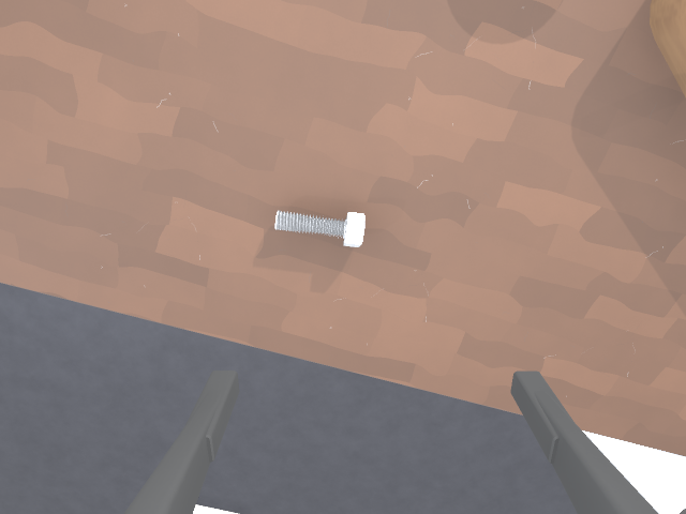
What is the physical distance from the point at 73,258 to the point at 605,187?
33.1 cm

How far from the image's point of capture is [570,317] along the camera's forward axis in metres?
0.289

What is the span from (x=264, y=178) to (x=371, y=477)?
139.3 centimetres

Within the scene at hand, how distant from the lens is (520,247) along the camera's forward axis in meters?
0.270

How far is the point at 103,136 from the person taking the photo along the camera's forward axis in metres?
0.245

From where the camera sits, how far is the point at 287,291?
0.930ft

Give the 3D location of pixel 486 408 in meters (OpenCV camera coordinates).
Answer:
(0.429, 0.455, 1.290)

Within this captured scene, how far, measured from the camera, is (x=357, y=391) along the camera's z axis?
1.269 meters

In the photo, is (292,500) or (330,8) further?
(292,500)

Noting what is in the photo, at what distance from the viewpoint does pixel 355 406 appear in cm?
129.2

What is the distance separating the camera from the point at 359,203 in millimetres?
259

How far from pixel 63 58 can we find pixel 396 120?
0.594 ft

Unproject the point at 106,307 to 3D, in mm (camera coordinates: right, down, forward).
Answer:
(-159, 34, 290)

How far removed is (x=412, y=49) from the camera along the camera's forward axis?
0.226m

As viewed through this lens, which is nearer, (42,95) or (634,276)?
(42,95)

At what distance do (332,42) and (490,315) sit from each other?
19.5 centimetres

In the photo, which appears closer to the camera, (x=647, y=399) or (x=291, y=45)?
(x=291, y=45)
